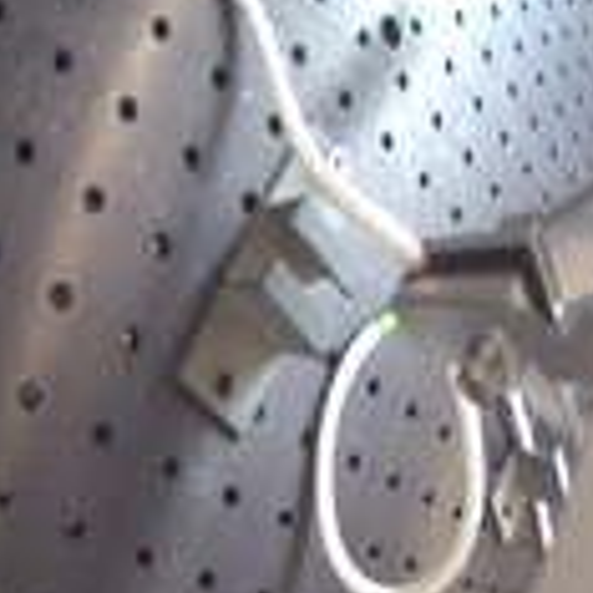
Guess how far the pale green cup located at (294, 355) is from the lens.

Not in frame

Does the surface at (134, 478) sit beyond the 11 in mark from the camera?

Nope

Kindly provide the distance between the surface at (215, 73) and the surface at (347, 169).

2.2 in

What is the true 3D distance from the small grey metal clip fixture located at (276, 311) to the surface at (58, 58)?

3.7 in

